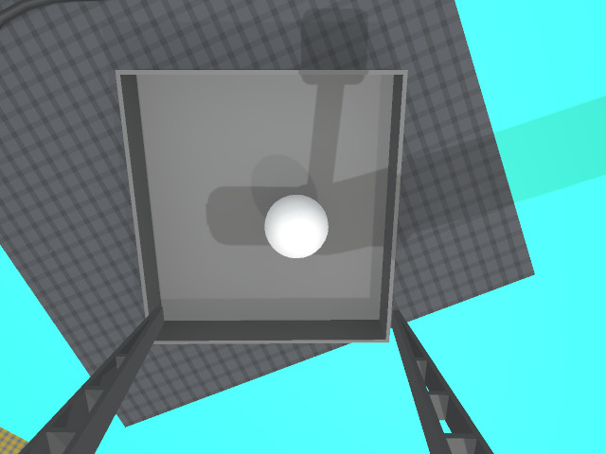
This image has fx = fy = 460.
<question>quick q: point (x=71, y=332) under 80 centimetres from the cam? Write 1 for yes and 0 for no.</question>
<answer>1</answer>
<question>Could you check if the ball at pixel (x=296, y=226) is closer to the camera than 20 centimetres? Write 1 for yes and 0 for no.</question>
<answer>0</answer>
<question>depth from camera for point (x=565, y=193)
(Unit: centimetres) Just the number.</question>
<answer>30.8</answer>
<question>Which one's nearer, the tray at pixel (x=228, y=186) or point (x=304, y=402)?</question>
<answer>tray at pixel (x=228, y=186)</answer>
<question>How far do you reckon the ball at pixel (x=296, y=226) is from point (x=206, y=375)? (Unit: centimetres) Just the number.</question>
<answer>15.6</answer>
